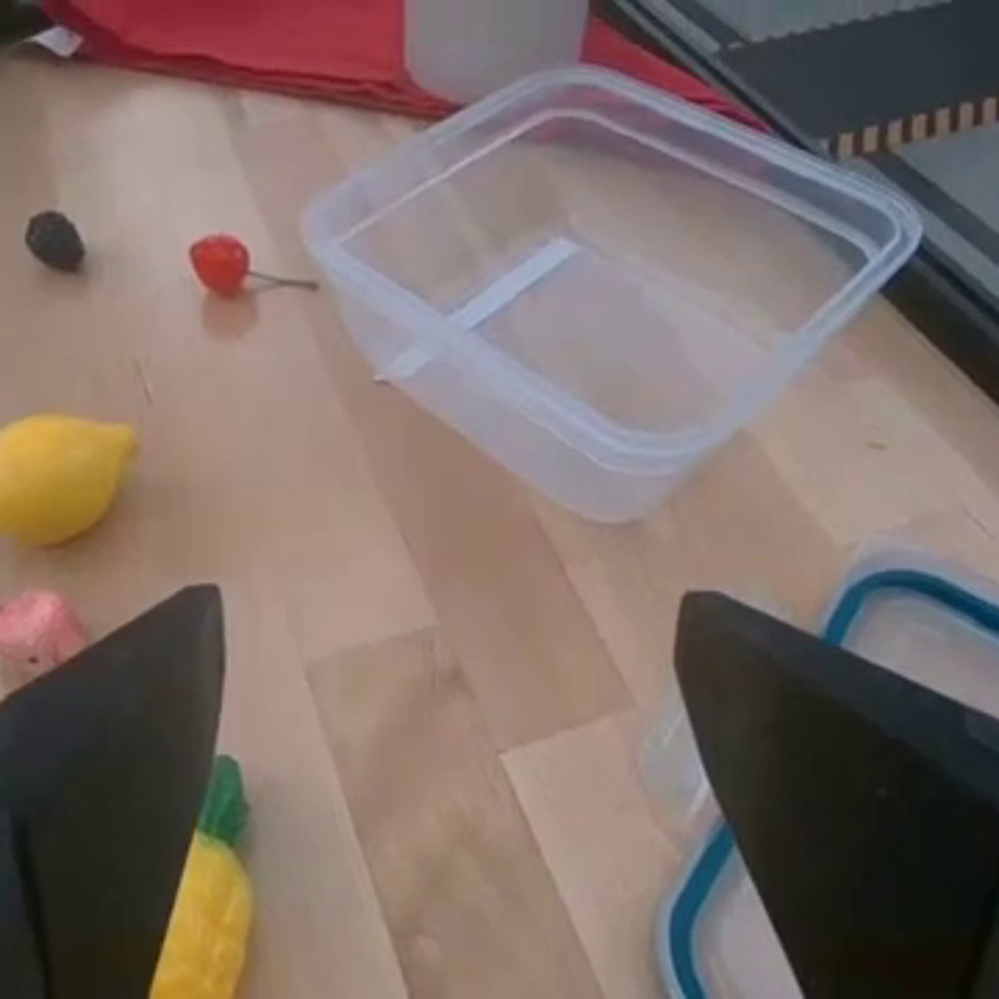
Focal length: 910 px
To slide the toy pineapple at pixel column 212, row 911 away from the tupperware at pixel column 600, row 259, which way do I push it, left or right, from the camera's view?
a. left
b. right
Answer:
a.
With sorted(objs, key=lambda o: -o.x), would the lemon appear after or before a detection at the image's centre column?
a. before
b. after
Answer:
b.
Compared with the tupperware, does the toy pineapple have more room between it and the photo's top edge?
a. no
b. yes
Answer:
b.
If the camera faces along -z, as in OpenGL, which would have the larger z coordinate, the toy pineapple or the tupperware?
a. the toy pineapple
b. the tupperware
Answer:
a.
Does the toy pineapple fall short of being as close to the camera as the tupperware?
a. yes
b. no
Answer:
b.
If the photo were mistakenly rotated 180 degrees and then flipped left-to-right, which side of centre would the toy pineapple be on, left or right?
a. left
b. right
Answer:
a.
